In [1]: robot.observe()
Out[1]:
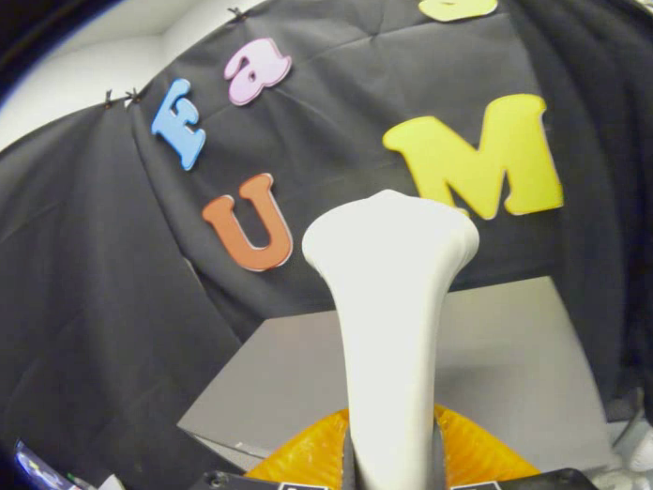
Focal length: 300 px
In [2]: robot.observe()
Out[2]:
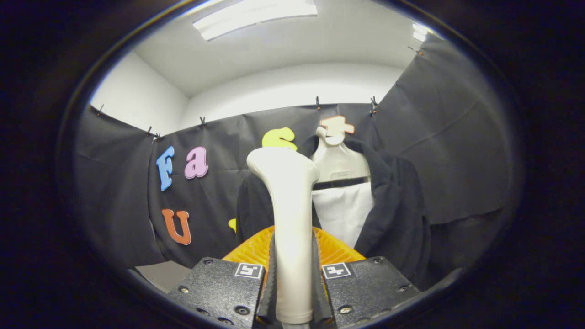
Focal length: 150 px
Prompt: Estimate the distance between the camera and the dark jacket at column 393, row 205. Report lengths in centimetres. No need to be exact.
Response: The scene depth at the dark jacket at column 393, row 205 is 20 cm.

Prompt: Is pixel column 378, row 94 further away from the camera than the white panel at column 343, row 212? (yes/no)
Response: Yes.

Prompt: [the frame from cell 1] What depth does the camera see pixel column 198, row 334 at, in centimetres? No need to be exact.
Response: Relative to the camera, pixel column 198, row 334 sits at a depth of 91 cm.

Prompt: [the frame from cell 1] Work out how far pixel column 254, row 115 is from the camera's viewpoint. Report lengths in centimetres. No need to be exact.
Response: Pixel column 254, row 115 has a depth from the camera of 70 cm.

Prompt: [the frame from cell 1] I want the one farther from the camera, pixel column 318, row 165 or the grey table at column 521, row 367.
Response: Comparing how far pixel column 318, row 165 and the grey table at column 521, row 367 are from the camera, the farther is pixel column 318, row 165.

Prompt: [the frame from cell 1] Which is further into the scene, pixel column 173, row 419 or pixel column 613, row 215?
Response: Of pixel column 173, row 419 and pixel column 613, row 215, the more distant from the viewpoint is pixel column 173, row 419.

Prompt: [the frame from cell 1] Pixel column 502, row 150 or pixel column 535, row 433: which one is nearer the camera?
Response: Of pixel column 502, row 150 and pixel column 535, row 433, the shallower in depth is pixel column 535, row 433.

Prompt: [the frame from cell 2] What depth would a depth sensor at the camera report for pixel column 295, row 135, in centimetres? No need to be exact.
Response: The scene depth at pixel column 295, row 135 is 79 cm.

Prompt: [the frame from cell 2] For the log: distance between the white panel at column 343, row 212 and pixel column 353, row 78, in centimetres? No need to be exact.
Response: Measured in 3D, the distance from the white panel at column 343, row 212 to pixel column 353, row 78 is 143 cm.

